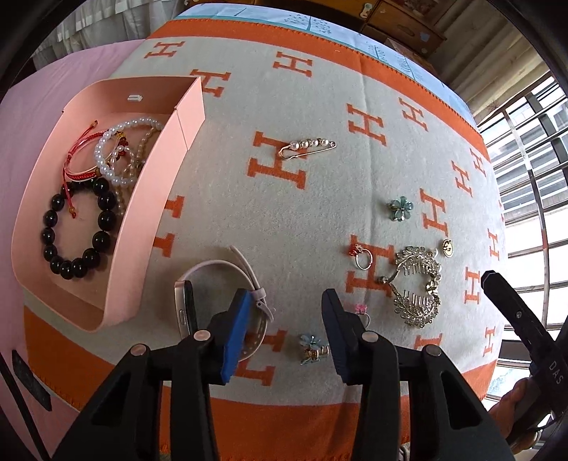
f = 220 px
<question>Estimate depth: the pink box at (117, 270).</question>
<answer>Approx. 91 millimeters</answer>
<question>What is the depth value of pixel (206, 366)?</question>
<answer>Approx. 63 millimeters</answer>
<question>I'd like the distance from the camera to the small blue clip at (313, 349).</question>
<answer>Approx. 136 millimeters</answer>
<question>Does the blue flower brooch at (400, 208) lie beyond 300 millimeters of the camera?</question>
<answer>No</answer>
<question>Which object lies further away from the lens, the pink watch at (220, 294) or the gold button at (448, 247)?</question>
<answer>The gold button</answer>
<question>Give me the range from the camera to the silver hair comb at (417, 285).</question>
<answer>Approx. 173 millimeters</answer>
